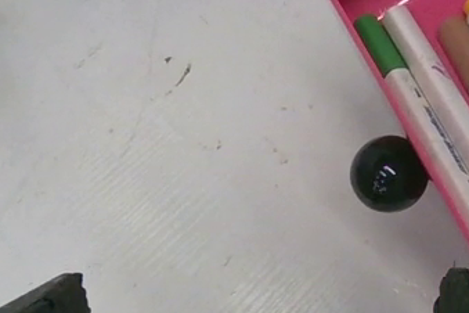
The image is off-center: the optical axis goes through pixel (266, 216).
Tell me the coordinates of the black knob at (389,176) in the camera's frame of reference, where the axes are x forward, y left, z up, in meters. (0.228, -0.047, 0.015)
